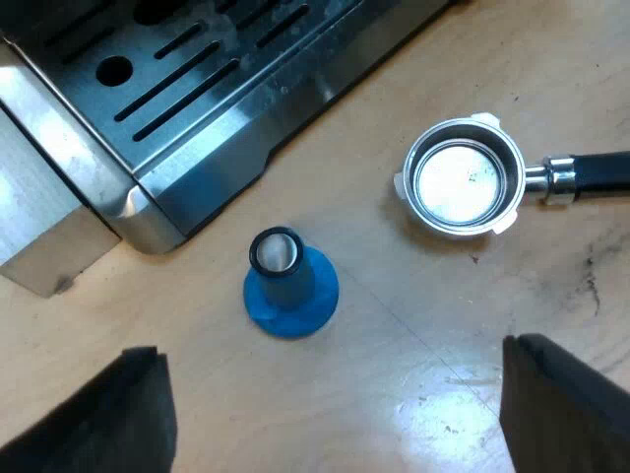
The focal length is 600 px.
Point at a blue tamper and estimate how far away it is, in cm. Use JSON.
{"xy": [291, 283], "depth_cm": 26.4}
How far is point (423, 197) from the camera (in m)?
0.316
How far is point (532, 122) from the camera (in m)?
0.351
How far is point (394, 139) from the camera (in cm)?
35.2
